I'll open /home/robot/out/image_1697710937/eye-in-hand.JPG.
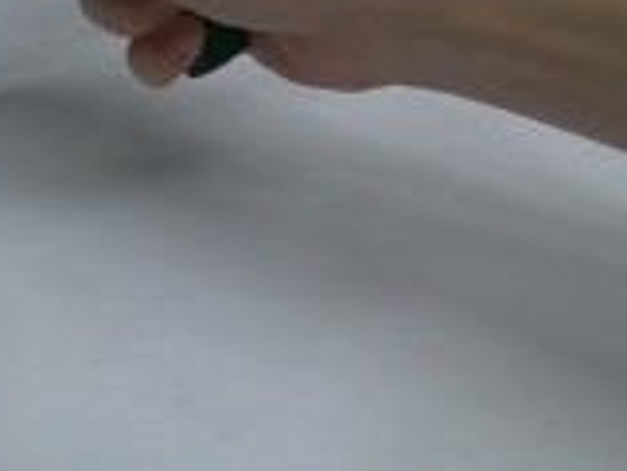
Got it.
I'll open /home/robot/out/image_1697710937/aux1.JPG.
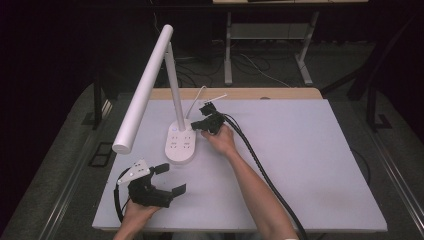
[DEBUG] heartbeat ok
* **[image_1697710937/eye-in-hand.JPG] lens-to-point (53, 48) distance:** 33 cm
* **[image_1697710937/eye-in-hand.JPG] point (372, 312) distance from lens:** 26 cm
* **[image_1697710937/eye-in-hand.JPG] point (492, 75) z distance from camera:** 24 cm
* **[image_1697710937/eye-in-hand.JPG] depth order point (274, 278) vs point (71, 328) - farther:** point (274, 278)
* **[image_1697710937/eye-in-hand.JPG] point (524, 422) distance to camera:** 25 cm
